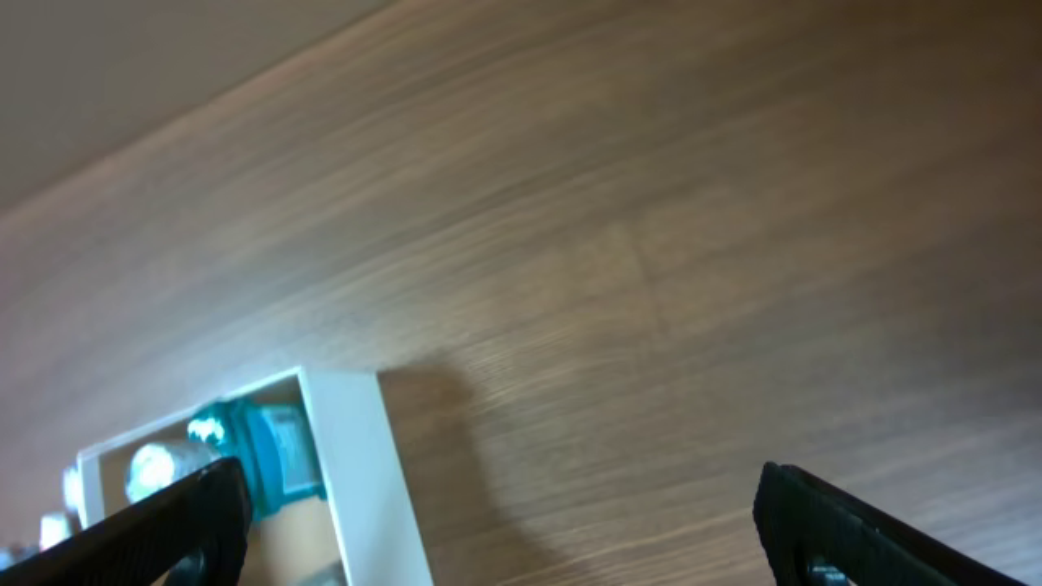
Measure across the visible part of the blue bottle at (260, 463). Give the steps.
Actual size ≈ 7.3 cm
Endpoints: (238, 400), (276, 510)
Apparent size = sqrt((276 - 238)^2 + (510 - 400)^2) = 116 px
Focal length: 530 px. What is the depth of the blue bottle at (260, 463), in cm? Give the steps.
Distance from the camera = focal length * actual size / apparent size = 530 * 7.3 / 116 = 33.4 cm
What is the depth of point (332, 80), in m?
0.494
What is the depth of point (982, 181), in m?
0.352
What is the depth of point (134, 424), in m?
0.479
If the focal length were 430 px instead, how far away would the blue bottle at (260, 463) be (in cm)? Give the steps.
Distance from the camera = focal length * actual size / apparent size = 430 * 7.3 / 116 = 27.1 cm
